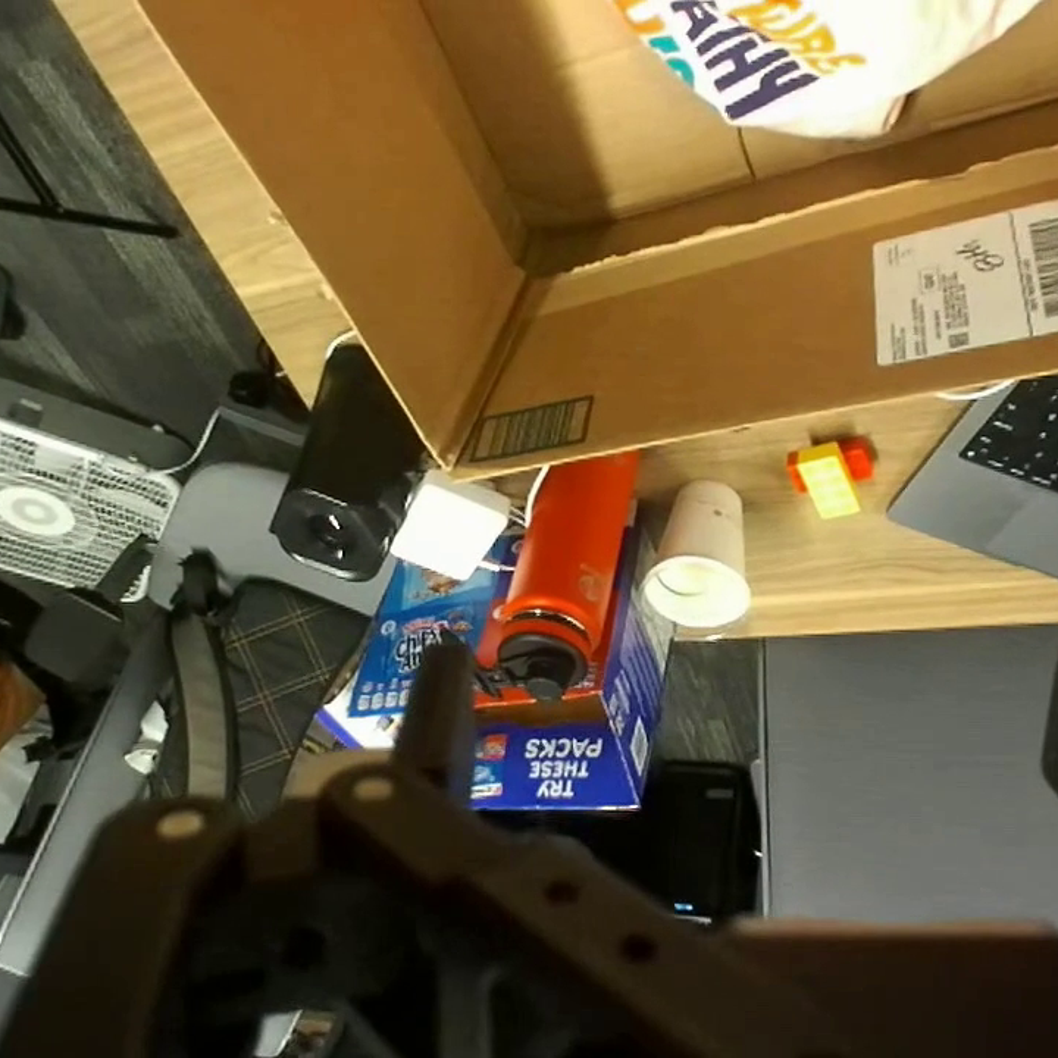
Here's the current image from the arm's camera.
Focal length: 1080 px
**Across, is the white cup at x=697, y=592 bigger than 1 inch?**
yes

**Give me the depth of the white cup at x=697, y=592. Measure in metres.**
0.895 metres

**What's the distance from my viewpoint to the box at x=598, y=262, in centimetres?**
69.9 centimetres

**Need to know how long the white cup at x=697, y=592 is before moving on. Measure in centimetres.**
12.5 centimetres

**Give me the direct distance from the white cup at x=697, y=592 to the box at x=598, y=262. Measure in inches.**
12.3 inches

